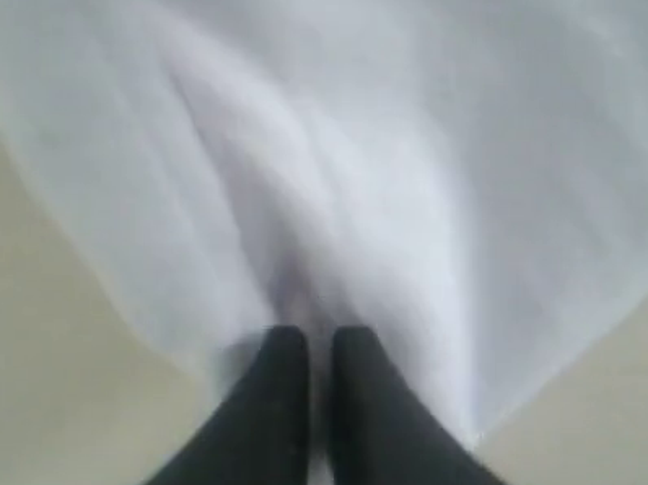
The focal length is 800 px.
distance from camera to point (554, 463)?
A: 38.5 inches
B: 8.6 inches
C: 18.2 inches

B

From where the camera is, is point (204, 93) the more distant one compared to point (288, 448)?
A: Yes
B: No

A

Estimate how far point (204, 93) lies from point (402, 176) in the physical scene.
A: 1.4 inches
B: 0.7 inches
C: 0.1 inches
D: 0.3 inches

A

How far off is point (406, 80) from whoever took this picture?
A: 10.5 inches
B: 5.0 inches
C: 7.3 inches

B

which is nearer, point (402, 176) or point (69, 435)
A: point (69, 435)
B: point (402, 176)

B

In three-dimensional space, how far apart are point (554, 463) and point (406, 80)?
A: 7.9 inches
B: 5.3 inches

B

